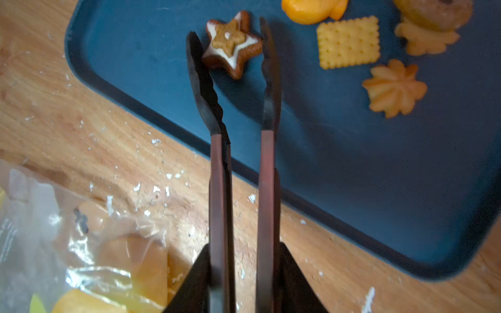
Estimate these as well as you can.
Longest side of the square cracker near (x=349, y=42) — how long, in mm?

Approximately 49 mm.

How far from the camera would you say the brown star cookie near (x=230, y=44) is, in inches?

About 5.4 in from the camera.

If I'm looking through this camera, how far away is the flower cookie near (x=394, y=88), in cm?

It's 13.8 cm away.

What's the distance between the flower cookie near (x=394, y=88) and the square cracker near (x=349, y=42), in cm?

I get 4.9 cm.

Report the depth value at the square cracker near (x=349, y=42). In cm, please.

I'd estimate 14.0 cm.

